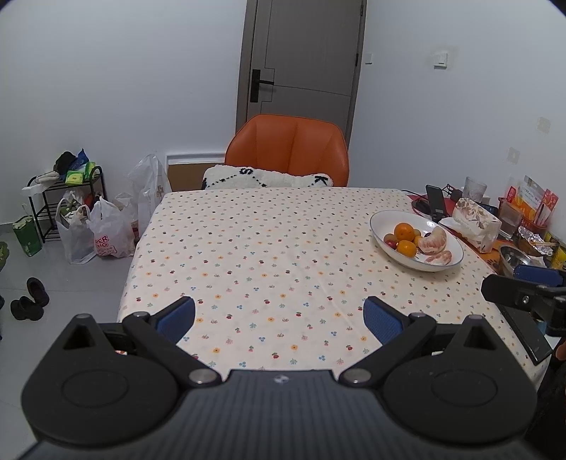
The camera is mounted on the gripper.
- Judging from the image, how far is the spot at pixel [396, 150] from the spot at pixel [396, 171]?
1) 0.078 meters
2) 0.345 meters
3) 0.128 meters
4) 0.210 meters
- 3
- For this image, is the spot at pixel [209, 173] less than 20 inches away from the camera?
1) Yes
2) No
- 2
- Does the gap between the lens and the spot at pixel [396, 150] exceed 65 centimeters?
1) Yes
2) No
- 1
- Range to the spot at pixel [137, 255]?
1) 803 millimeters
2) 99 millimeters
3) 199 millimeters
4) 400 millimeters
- 4
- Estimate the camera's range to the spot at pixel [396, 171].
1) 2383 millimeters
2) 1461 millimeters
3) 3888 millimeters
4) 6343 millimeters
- 2
